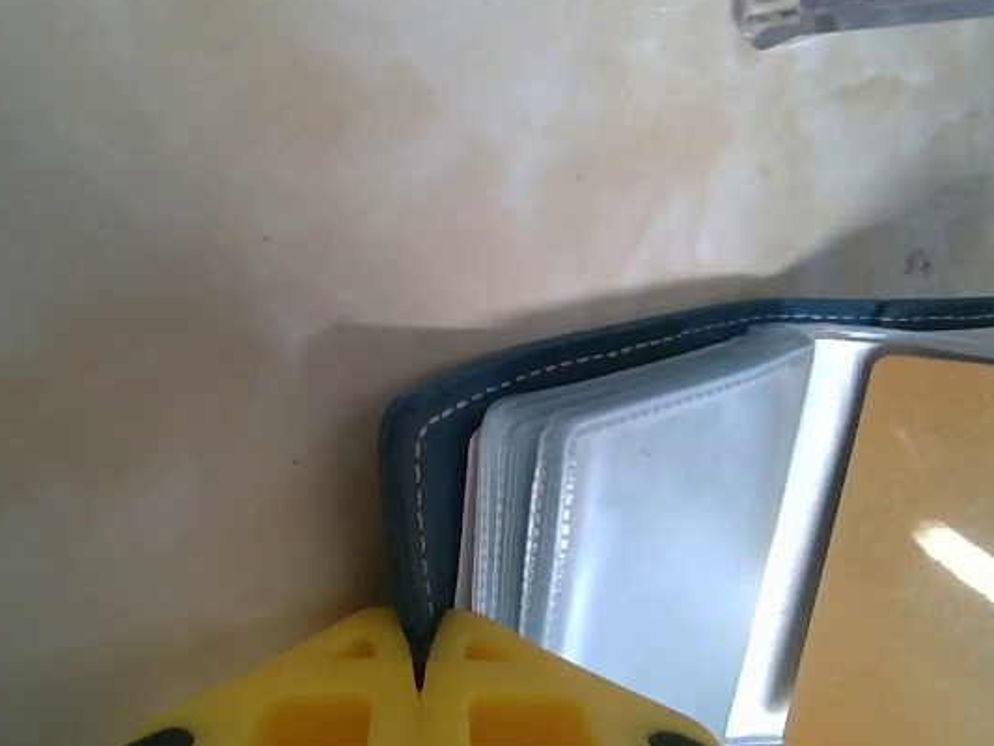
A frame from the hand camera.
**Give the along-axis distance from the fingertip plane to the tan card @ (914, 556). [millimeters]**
30 mm.

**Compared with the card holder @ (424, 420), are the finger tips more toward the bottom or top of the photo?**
Bottom.

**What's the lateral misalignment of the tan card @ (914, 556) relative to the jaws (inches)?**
Right 3.3 in.

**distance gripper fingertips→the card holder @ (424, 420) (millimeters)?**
32 mm.

